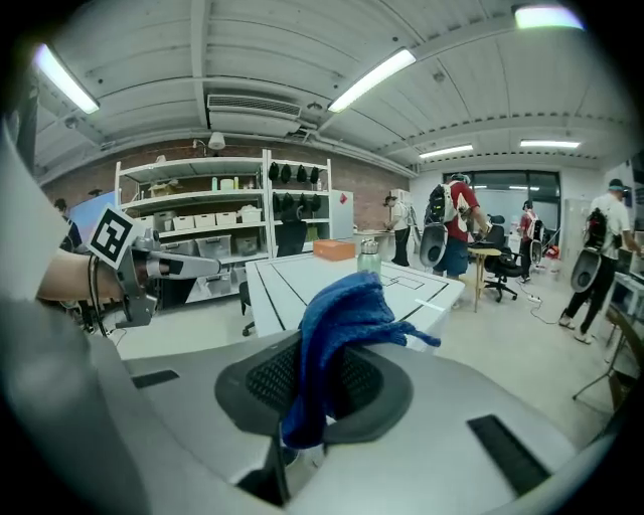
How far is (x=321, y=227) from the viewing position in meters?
2.647

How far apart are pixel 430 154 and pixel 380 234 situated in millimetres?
2254

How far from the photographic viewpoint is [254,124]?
178.1cm

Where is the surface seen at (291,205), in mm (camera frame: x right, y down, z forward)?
(-407, -683, 1992)

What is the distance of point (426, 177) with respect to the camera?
406.2 centimetres

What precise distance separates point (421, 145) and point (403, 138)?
610 mm

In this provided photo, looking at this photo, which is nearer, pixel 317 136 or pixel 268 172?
pixel 268 172

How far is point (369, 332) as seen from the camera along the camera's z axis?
0.083m

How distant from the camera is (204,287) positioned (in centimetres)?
157.4

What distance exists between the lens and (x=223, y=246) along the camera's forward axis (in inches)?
68.51

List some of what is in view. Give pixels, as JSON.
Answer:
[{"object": "blue cloth", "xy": [337, 331]}]

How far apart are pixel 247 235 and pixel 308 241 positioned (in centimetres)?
101.2

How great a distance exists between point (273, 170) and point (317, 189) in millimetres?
797

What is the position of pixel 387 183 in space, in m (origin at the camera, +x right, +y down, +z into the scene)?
(1.971, -2.136, 4.035)

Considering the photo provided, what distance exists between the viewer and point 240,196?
1.910m

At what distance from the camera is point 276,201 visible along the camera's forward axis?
1.889 m

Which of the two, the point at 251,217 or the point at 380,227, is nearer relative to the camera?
the point at 251,217

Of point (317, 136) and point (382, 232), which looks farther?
point (382, 232)
